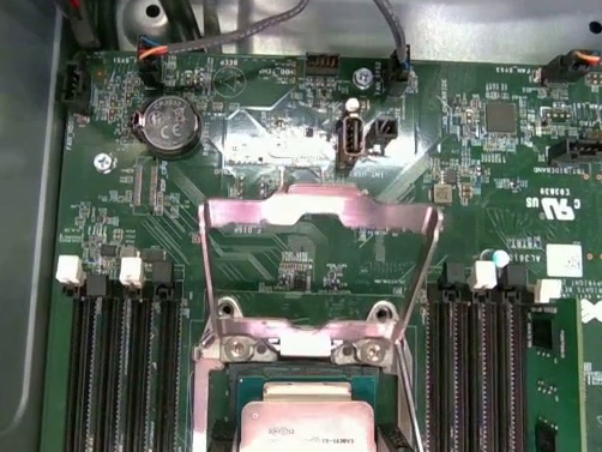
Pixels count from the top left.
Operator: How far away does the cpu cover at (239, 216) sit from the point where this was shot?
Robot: Around 12.0 cm
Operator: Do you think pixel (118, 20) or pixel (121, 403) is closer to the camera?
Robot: Pixel (121, 403)
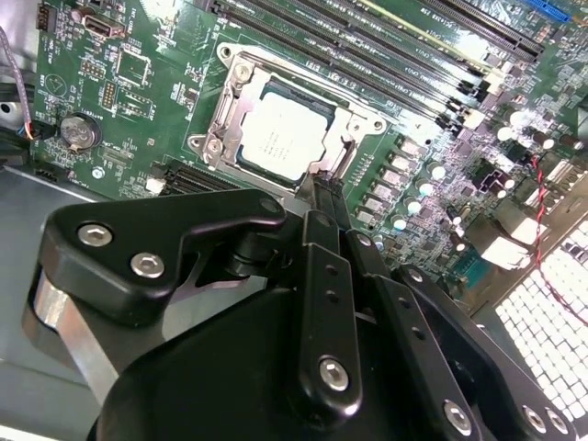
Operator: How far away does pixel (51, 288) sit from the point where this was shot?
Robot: Around 7.1 cm
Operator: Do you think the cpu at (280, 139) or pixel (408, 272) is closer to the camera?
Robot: Pixel (408, 272)
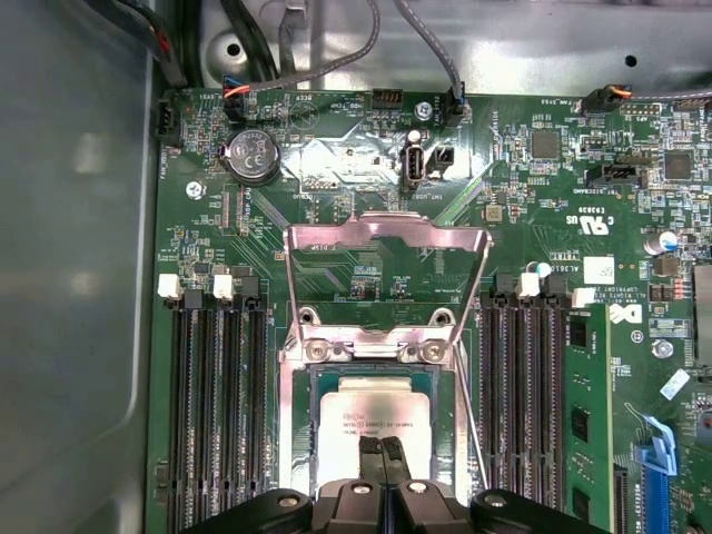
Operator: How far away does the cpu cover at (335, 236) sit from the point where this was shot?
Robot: Around 12.6 cm
